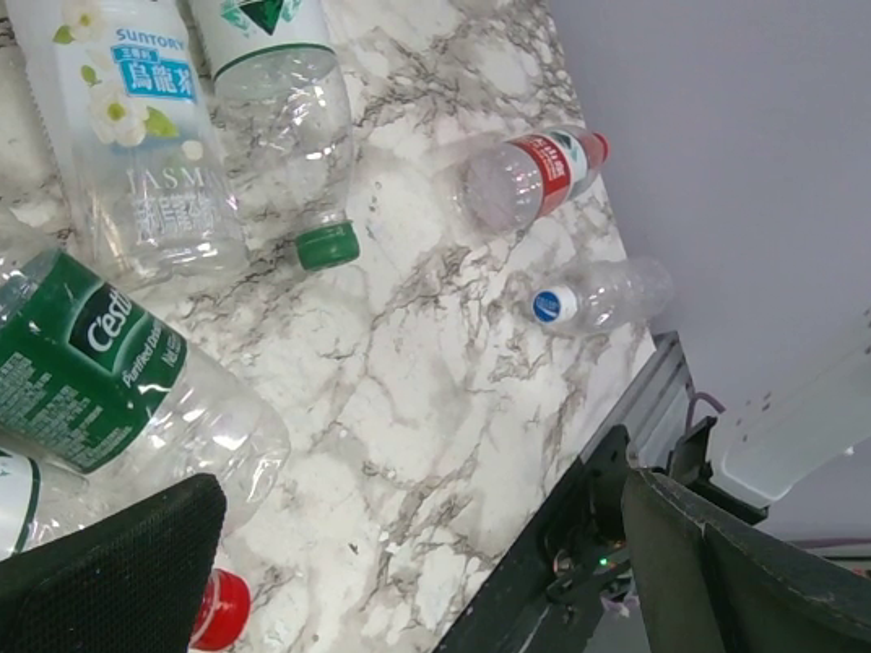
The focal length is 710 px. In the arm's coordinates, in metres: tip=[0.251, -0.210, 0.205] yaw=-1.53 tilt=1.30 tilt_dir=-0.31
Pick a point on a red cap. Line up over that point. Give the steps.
Red cap: pixel (226, 608)
Where the gripper would land: (28, 527)
Gap right in the image ≈ 0.060 m
Gap up in the image ≈ -0.029 m
Image right, in the arm's axes = (cos(yaw), sin(yaw)) = (cos(-1.53), sin(-1.53)) = (0.041, -0.999)
Image up, in the arm's axes = (-sin(yaw), cos(yaw)) = (0.999, 0.041)
Move = gap right · image right + gap up · image up = 0.060 · (0.041, -0.999) + (-0.029) · (0.999, 0.041) = (-0.027, -0.061) m
Target = tip + move = (0.251, -0.210) + (-0.027, -0.061) = (0.224, -0.271) m
Length of the move = √((-0.027)² + (-0.061)²) = 0.067 m
Lined up before moving (within 0.02 m)? 0.067 ≥ 0.02, so no
